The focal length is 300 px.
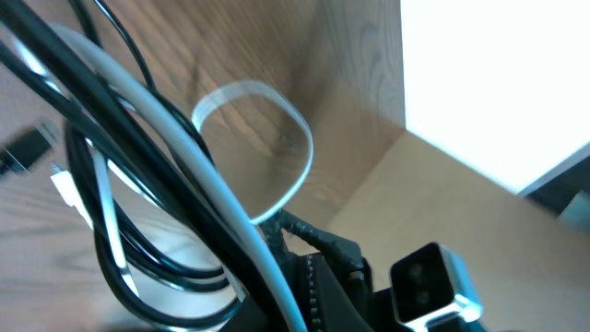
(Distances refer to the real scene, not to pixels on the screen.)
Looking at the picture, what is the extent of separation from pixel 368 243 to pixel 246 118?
652 mm

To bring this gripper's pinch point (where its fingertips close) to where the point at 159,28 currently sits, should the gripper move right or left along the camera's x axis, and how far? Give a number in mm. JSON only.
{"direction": "left", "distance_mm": 118}

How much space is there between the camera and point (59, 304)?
0.36 m

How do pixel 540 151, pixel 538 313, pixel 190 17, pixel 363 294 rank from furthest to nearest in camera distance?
pixel 538 313 → pixel 540 151 → pixel 190 17 → pixel 363 294

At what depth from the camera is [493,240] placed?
2.621 ft

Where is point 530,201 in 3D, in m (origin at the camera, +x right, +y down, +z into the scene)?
(0.626, 0.094, 0.795)

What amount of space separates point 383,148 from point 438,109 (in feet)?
0.73

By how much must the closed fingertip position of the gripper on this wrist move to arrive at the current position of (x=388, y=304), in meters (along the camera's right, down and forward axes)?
(0.060, 0.056, 0.097)

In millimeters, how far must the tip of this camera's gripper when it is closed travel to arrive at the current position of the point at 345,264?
123

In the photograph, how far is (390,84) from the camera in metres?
0.68

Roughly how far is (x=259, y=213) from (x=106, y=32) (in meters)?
0.41

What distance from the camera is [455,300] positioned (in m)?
0.16

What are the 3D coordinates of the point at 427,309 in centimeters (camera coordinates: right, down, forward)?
(7.3, 8.0, 16.7)

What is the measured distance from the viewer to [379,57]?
1.865 feet

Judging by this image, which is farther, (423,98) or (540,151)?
(423,98)

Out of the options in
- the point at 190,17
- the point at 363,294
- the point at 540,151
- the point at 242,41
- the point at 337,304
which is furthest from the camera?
the point at 540,151

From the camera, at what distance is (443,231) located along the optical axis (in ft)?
2.78

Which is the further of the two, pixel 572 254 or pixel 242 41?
pixel 572 254

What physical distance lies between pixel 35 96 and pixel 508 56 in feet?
1.91

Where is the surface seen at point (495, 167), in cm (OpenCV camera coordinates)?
(51.7, 0.2, 77.4)

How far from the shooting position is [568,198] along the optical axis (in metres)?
0.73

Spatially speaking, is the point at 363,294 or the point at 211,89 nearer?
the point at 363,294

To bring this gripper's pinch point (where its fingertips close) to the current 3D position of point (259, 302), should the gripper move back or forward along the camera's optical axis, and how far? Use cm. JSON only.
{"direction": "back", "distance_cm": 3.0}

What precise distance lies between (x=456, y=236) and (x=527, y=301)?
212 mm

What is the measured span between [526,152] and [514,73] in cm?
24.0

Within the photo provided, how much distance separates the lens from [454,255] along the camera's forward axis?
0.595 ft

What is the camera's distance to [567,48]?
0.38 m
